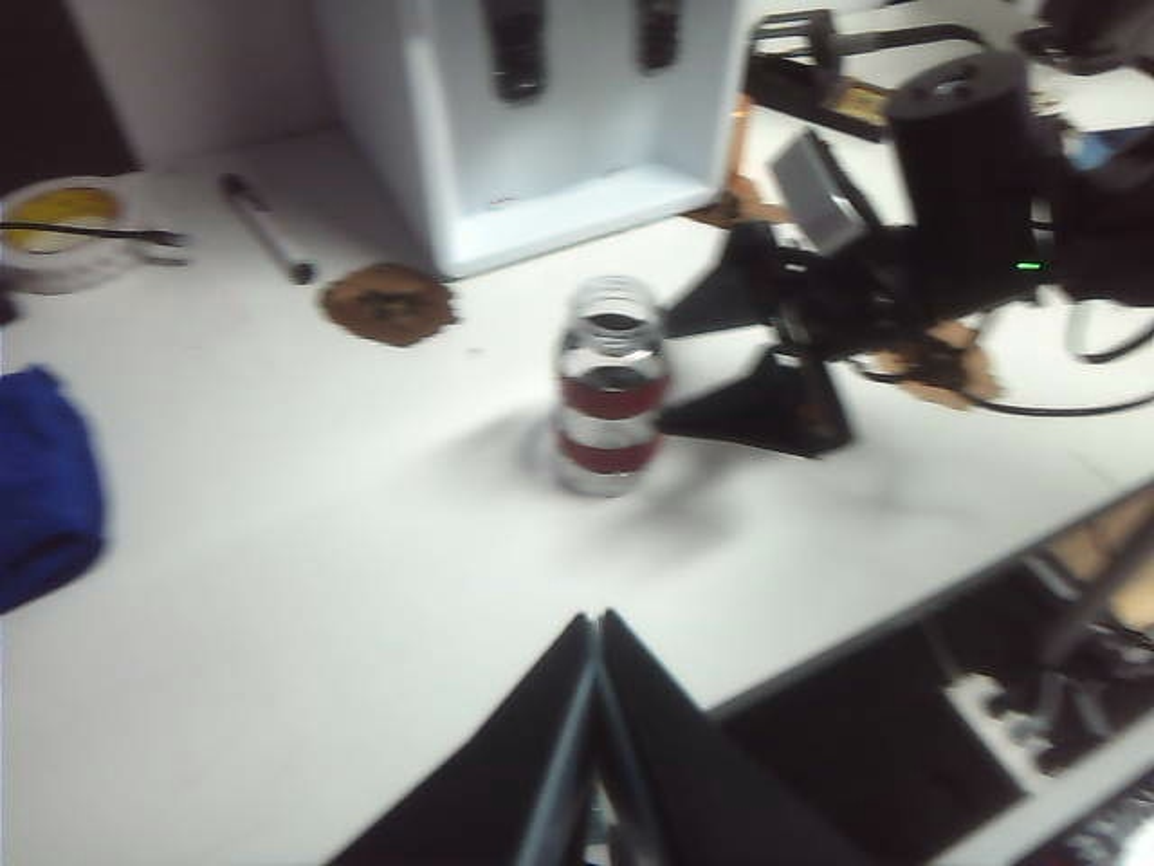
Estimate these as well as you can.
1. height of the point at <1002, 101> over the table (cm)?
24.4 centimeters.
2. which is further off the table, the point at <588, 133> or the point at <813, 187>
The point at <813, 187>.
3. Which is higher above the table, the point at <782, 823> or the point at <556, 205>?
The point at <782, 823>.
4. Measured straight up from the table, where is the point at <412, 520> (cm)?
0.0 centimeters.
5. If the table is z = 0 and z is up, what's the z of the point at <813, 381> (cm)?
12.2 centimeters.
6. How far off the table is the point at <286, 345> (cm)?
0.0 centimeters.
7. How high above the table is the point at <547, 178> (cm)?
3.3 centimeters.
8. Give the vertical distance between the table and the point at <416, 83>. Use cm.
15.4 centimeters.
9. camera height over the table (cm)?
41.0 centimeters.
